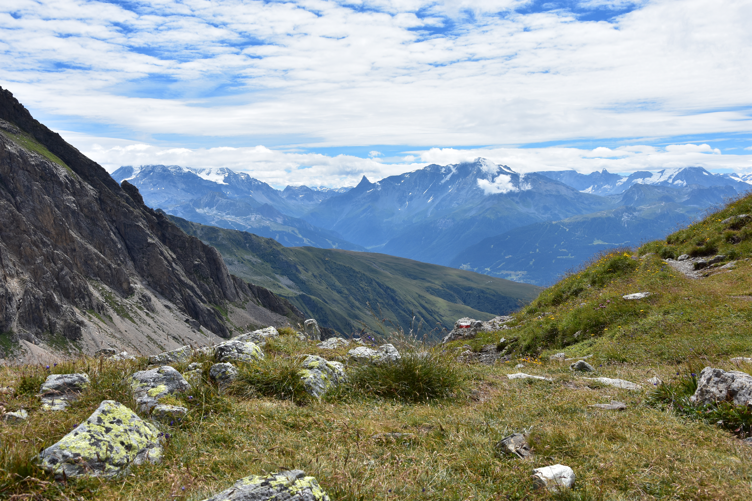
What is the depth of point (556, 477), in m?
5.230
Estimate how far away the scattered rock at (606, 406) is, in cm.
640.3
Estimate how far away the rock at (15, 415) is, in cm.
695.0
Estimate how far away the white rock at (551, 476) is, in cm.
530.0
